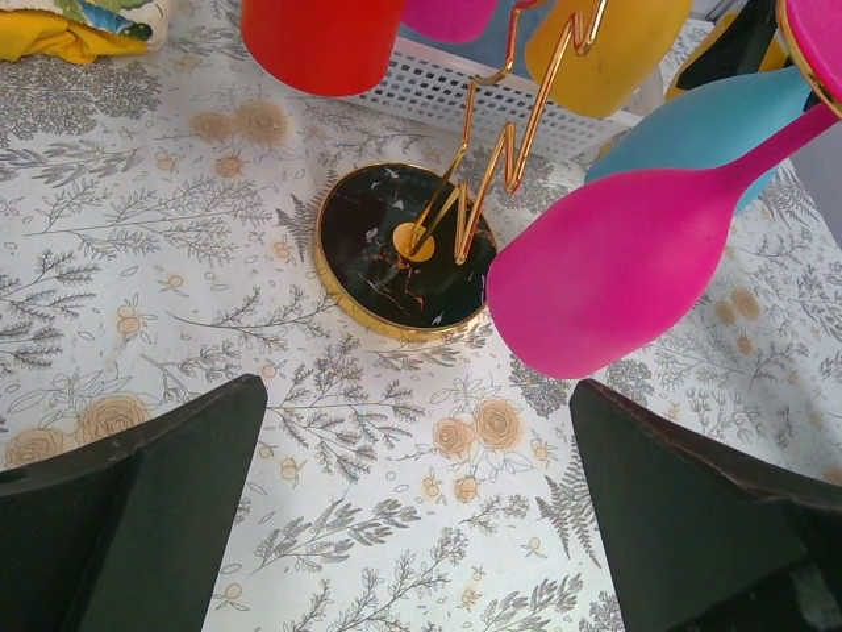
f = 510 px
How much further along its pointing direction must the tool tip go to reach the level of the white perforated basket located at (422, 88)?
Options: 34.7 cm | 71.1 cm | 17.0 cm | 145.5 cm

34.7 cm

what's the side-to-side gap from the fingers to the white perforated basket located at (422, 88)

Right by 0.4 cm

